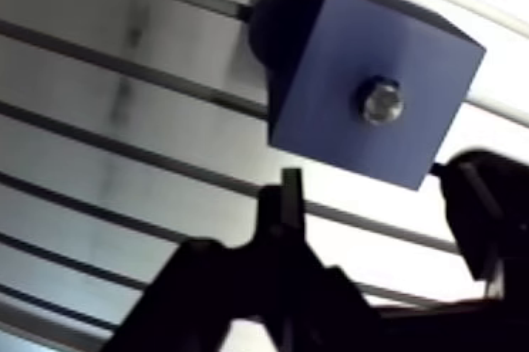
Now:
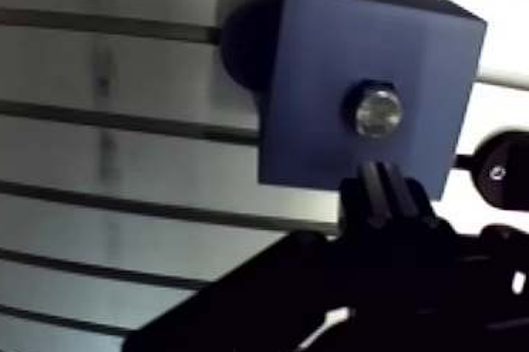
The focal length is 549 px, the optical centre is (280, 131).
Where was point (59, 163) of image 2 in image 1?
[74, 100]
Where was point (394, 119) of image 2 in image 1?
[395, 112]
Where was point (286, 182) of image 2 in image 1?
[291, 150]
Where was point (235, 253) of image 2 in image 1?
[222, 214]
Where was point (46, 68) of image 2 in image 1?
[84, 11]
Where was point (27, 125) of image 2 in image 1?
[53, 59]
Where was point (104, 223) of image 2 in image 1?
[103, 163]
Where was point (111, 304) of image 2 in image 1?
[90, 241]
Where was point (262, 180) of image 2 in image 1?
[271, 145]
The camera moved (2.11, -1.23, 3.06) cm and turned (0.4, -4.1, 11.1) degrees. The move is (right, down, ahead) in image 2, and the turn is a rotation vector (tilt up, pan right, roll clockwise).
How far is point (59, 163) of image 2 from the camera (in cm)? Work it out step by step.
Same point in image 1: (74, 100)
Lens distortion: too large to triangulate
Depth by eye ~ 27.9 cm
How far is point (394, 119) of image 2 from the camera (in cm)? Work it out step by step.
Same point in image 1: (395, 112)
Lens distortion: small
Without the rotation = (395, 112) rotated by (-0.4, 4.1, -11.1) degrees = (431, 90)
Parallax in x = 431 - 394 = 37 px
Pixels from centre = 431 - 280 = 151 px
Depth = (focal length * move right - pixels from centre * move ahead) / parallax = (549 * 2.11 - 151 * 3.06) / 37 = (1158.39 - 462.06) / 37 = 696.33 / 37 = 18.8 cm
